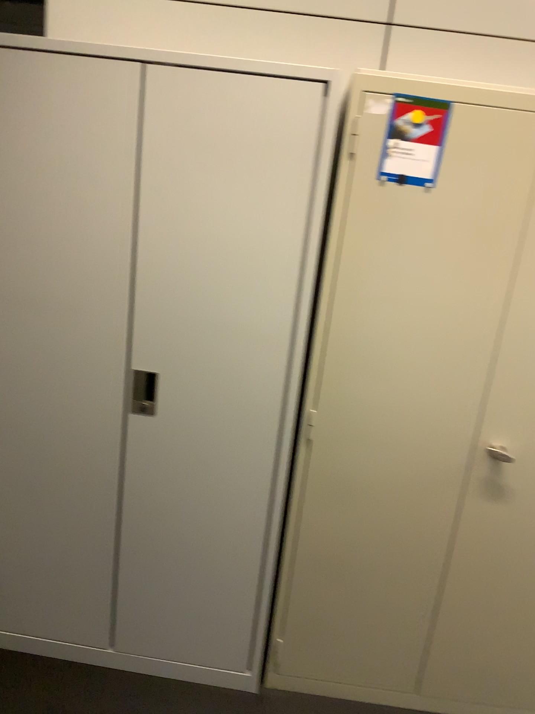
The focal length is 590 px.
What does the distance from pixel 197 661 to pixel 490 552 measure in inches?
39.4

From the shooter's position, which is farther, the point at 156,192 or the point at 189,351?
the point at 189,351

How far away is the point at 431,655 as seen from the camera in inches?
74.4

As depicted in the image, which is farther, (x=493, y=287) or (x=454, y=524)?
(x=454, y=524)

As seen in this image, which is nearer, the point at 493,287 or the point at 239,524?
the point at 493,287

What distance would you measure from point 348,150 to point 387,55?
0.62m

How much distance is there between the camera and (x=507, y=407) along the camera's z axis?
5.43 ft

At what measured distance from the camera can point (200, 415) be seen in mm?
1722

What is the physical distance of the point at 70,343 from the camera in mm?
1714

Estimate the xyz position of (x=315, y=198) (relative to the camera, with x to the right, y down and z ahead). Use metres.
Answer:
(0.12, -0.39, 1.53)

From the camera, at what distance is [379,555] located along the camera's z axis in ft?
5.94

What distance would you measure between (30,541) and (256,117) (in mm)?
1459

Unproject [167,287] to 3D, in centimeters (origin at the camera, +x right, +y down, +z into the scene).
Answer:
(-27, -17, 164)

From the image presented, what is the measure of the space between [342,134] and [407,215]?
26 cm

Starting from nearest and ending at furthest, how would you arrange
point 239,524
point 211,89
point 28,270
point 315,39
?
point 211,89, point 28,270, point 239,524, point 315,39

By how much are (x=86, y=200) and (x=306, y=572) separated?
1273 mm

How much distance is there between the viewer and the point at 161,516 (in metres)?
1.82

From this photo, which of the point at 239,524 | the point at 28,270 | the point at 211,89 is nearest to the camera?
the point at 211,89

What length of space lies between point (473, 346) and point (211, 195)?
2.67 feet

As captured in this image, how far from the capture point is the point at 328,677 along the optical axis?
1952 millimetres

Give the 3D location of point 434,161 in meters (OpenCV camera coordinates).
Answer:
(0.43, -0.47, 1.51)

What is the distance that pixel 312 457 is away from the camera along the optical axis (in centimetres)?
175

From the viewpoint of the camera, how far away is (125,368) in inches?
67.4
